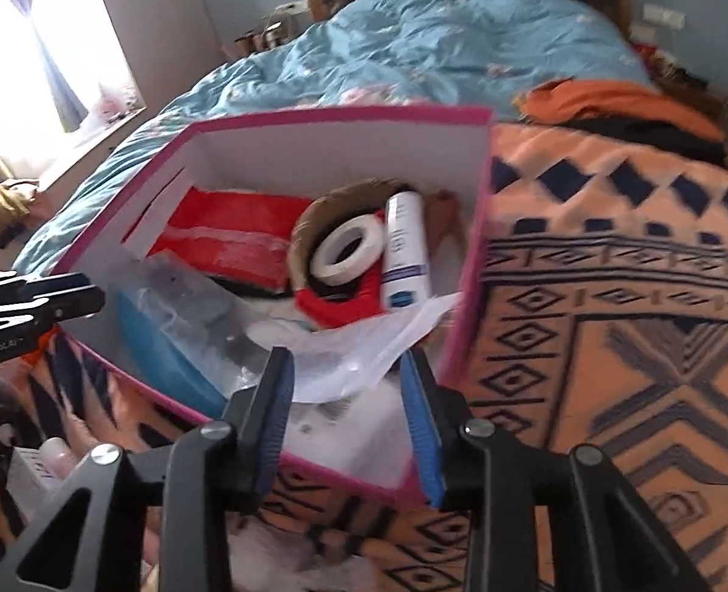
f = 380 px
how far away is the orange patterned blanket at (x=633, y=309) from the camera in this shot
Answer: around 22.7cm
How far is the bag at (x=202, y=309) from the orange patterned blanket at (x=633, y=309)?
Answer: around 31.7cm
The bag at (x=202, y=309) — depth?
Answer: around 25.1cm
